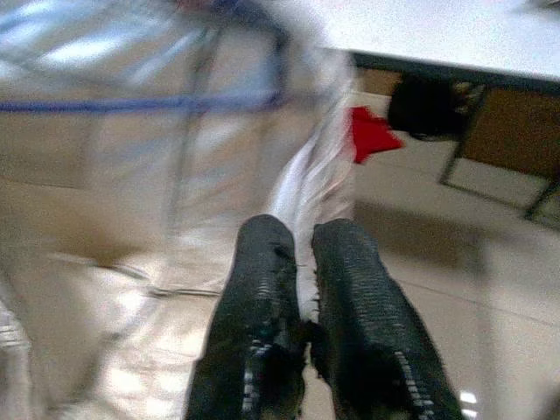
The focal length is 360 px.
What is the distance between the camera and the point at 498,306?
0.972 metres

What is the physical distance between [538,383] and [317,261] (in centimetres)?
109.0

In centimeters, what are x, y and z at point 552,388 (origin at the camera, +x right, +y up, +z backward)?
(66.6, -45.8, -84.9)

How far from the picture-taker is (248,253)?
72 mm

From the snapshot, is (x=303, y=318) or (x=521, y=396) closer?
(x=303, y=318)

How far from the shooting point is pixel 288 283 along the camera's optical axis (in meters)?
0.065

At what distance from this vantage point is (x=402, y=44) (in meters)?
0.450

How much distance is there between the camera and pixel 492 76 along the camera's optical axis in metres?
0.417

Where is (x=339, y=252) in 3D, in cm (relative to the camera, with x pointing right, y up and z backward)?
(1.2, -1.0, -7.3)

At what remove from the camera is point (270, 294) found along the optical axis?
6.1 centimetres

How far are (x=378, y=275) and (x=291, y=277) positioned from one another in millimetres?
16

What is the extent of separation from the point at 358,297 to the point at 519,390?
1066 millimetres

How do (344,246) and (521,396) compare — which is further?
(521,396)

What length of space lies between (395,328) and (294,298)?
0.058ft

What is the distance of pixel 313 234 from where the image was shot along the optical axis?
0.086m

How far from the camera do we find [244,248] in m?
0.074

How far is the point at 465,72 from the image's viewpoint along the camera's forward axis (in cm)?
42.0

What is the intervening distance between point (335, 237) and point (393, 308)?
0.072ft

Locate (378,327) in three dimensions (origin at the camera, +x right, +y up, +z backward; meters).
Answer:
(0.016, -0.021, -0.057)
